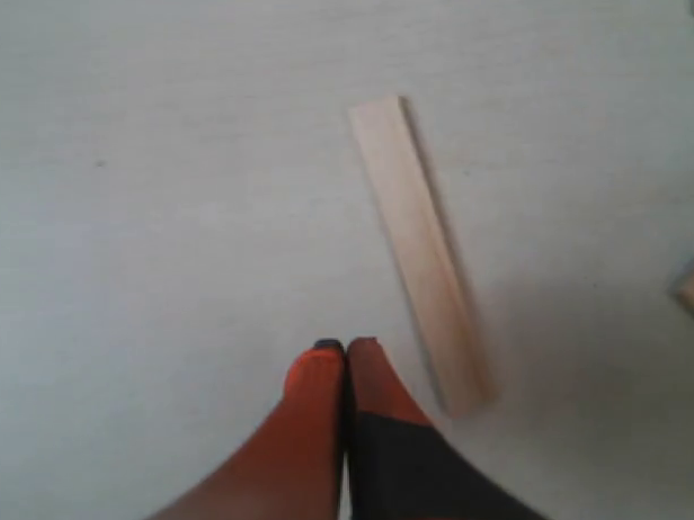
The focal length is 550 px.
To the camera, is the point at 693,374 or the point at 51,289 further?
the point at 693,374

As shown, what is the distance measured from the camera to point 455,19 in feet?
0.67

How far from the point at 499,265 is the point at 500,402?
48 mm

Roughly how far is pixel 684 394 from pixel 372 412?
168 millimetres

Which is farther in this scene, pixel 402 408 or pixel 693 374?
pixel 693 374

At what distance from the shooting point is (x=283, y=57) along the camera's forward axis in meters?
0.19

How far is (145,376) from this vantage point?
0.18m

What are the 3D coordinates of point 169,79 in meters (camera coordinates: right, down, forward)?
(-0.061, -0.062, 0.189)

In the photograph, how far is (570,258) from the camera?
0.666ft

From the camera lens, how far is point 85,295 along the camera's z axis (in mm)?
181

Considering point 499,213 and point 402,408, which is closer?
point 402,408

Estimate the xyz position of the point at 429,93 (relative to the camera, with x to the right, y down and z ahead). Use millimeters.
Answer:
(30, -61, 200)

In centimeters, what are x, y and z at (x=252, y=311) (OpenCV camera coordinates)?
(-3.2, 1.7, 18.8)

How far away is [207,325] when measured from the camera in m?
0.19

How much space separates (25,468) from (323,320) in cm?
10.3

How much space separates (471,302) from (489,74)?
8.4 centimetres

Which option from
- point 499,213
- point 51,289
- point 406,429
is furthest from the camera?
point 499,213

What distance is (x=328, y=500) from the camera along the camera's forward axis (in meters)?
0.07

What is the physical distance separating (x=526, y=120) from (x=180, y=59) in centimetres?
12.6

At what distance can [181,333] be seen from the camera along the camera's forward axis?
0.18 metres

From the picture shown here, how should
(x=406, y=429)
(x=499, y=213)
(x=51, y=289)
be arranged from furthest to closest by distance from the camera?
(x=499, y=213) → (x=51, y=289) → (x=406, y=429)

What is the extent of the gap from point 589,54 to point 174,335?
0.18 meters

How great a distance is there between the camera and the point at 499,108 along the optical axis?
20.3cm
